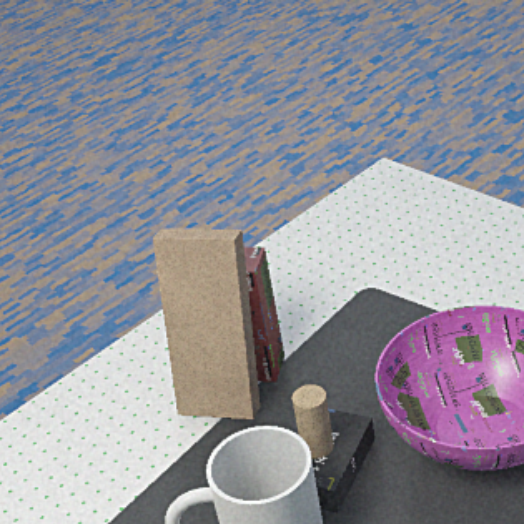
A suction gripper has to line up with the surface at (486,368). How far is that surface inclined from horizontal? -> approx. 40 deg
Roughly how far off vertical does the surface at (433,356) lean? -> approx. 37 deg
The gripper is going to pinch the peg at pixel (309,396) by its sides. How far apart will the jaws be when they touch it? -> approx. 2.5 centimeters
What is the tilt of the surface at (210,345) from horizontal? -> approx. 76 deg
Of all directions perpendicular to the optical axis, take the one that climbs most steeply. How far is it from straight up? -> approx. 35 deg
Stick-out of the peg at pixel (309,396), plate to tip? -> approx. 5.4 centimeters
